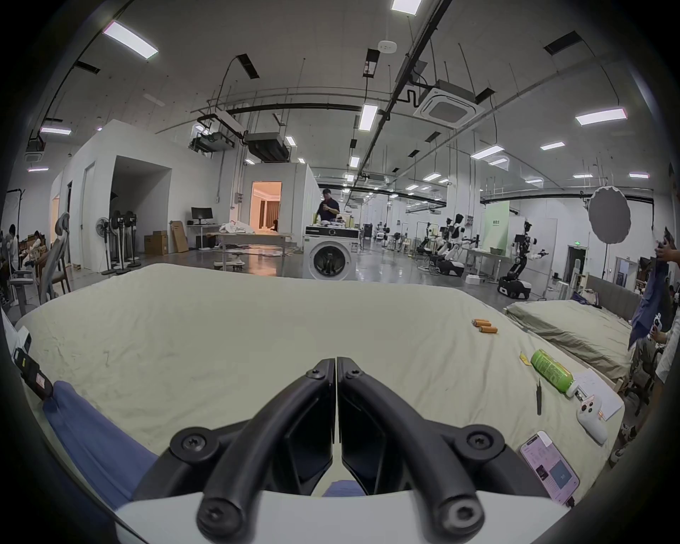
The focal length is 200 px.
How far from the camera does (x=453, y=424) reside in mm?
239

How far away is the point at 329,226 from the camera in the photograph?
2206 millimetres

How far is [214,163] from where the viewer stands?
18.237 feet

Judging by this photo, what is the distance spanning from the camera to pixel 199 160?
480.1cm

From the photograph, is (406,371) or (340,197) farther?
(340,197)

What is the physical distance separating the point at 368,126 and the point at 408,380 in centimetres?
528.5

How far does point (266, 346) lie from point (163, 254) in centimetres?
579.5

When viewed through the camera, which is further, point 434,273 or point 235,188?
point 235,188

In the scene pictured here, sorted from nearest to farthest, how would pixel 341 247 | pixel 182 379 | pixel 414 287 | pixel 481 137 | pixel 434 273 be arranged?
1. pixel 182 379
2. pixel 414 287
3. pixel 341 247
4. pixel 434 273
5. pixel 481 137

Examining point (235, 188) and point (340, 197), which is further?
point (340, 197)

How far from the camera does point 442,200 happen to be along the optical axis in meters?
7.545

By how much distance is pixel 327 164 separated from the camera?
792.4 cm

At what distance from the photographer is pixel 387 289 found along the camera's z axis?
99.8 centimetres

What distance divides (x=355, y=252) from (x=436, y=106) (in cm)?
314.3

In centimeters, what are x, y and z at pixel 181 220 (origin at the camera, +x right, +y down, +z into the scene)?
(-466.4, -150.6, 460.8)

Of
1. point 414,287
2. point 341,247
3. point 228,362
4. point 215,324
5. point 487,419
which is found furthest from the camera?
point 341,247

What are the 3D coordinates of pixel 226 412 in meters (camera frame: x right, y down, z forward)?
(-0.183, 0.226, 0.238)

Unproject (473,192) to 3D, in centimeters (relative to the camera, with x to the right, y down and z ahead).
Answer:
(488.2, -290.4, 594.3)

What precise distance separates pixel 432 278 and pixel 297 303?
13.602 ft

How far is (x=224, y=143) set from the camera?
4825mm

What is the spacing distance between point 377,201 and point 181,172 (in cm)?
710.1

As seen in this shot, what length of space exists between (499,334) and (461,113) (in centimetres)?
399.9

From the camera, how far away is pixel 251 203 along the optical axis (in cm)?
673.5
